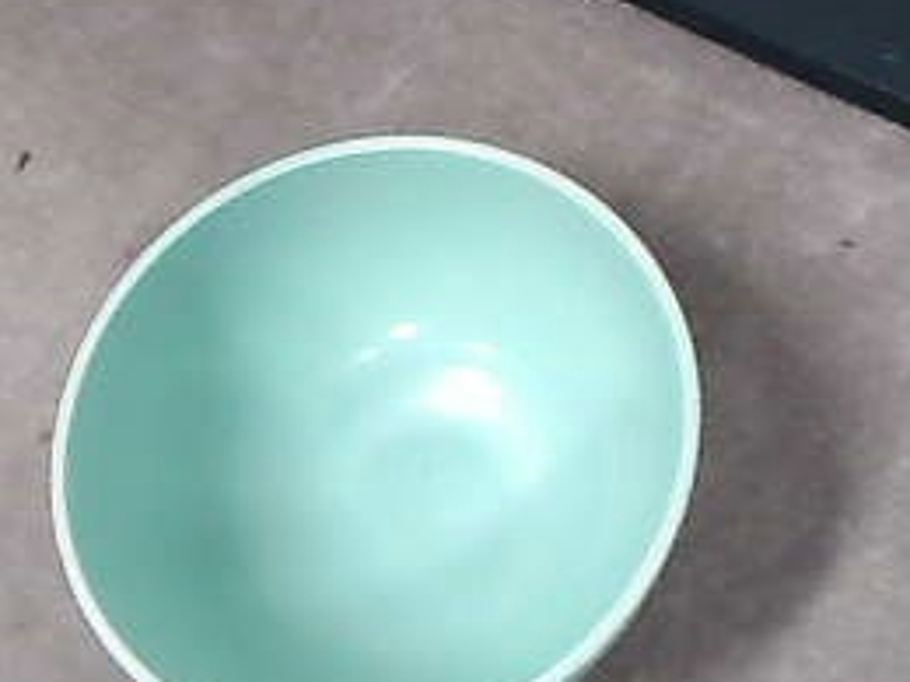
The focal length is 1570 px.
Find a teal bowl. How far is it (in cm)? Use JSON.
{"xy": [372, 466], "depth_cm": 33.9}
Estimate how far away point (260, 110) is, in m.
0.381
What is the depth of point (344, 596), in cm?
33.0
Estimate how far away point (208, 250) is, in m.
0.318
